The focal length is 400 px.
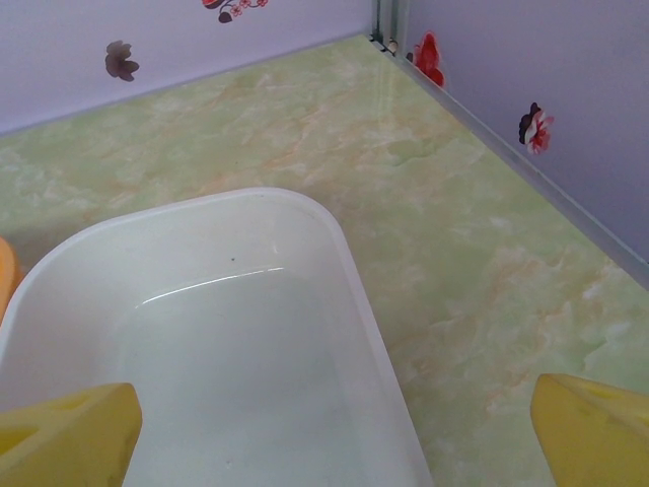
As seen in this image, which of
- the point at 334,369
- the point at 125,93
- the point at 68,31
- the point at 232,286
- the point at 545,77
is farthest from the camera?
the point at 125,93

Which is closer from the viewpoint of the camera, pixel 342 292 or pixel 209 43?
pixel 342 292

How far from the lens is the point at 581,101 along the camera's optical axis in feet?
1.009

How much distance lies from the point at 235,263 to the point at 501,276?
168 millimetres

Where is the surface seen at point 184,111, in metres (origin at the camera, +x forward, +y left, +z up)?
(0.390, 0.142, 0.132)

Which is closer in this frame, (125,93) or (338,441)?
(338,441)

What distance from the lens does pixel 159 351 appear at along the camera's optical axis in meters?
0.229

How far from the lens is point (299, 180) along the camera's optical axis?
0.316 meters

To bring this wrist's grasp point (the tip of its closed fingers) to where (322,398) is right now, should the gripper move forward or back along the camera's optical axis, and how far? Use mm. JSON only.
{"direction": "forward", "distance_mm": 115}

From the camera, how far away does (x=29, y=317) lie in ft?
0.616

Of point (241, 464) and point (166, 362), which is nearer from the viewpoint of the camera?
point (241, 464)

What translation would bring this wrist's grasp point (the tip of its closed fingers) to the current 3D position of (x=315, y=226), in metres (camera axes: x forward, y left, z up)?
(0.117, 0.008, 0.046)

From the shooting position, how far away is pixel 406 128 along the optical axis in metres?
0.348

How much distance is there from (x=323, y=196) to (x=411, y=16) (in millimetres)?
305

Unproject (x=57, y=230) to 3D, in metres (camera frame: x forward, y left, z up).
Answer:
(0.301, 0.208, 0.010)

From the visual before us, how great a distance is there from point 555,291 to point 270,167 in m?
0.226

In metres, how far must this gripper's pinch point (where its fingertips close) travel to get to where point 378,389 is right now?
0.069

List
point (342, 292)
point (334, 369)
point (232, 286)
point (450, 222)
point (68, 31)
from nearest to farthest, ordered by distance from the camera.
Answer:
point (342, 292) → point (334, 369) → point (232, 286) → point (450, 222) → point (68, 31)

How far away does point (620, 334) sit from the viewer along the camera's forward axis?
0.723ft

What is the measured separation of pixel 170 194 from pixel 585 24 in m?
0.337

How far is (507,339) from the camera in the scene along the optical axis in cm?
22.4

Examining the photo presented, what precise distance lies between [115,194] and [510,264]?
305 mm

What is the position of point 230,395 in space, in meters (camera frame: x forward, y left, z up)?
(0.212, 0.052, -0.081)

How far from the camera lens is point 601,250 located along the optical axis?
0.256 meters

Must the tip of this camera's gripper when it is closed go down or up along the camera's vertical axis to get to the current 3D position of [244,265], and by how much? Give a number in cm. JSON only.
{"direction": "up", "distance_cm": 2.3}

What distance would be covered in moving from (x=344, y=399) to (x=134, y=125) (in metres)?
0.328

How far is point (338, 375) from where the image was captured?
0.703 ft
